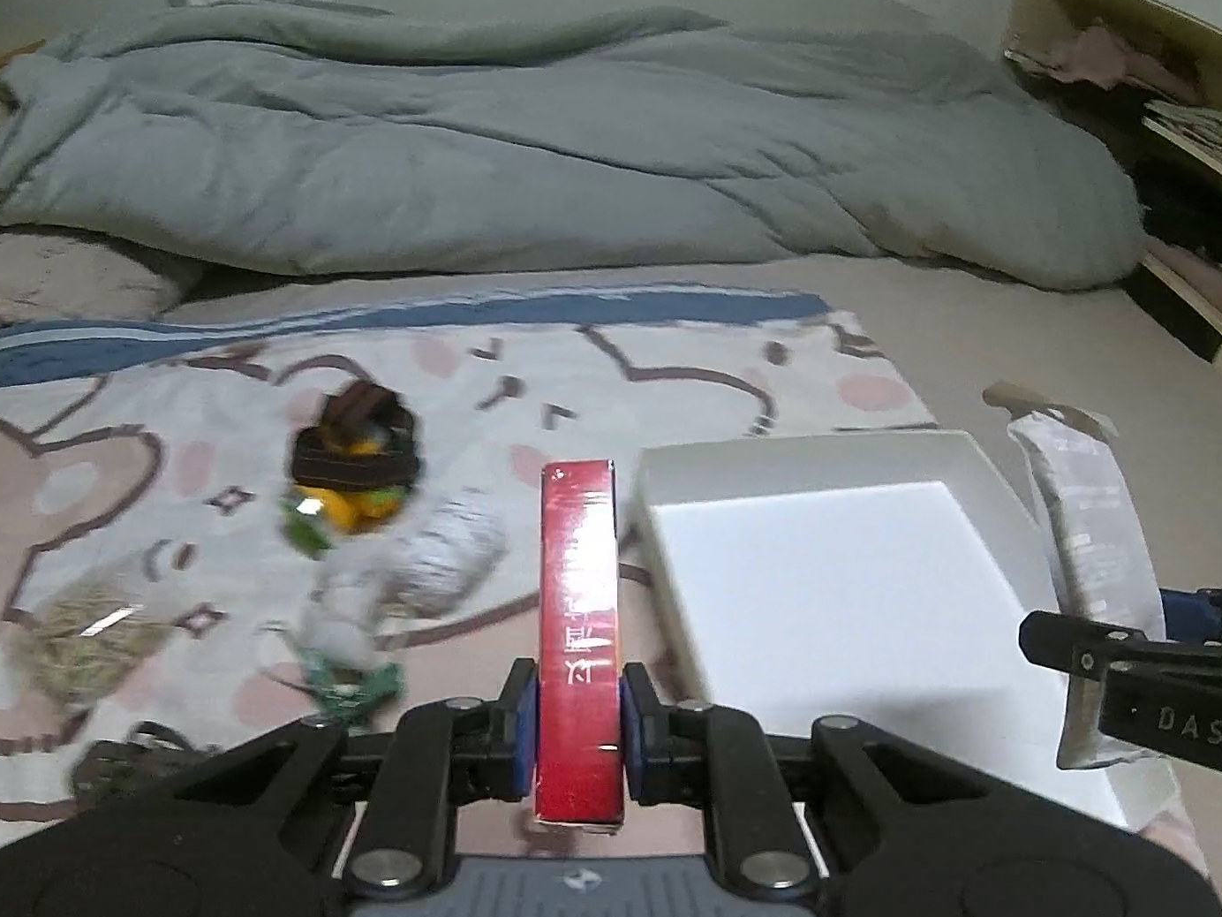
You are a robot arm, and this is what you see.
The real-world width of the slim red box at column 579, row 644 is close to 1.7 cm.
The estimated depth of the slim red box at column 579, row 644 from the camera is 13.7 cm.
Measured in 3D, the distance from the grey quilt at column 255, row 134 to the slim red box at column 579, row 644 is 70.4 cm.
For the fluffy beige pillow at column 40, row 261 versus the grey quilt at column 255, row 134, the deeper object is the grey quilt.
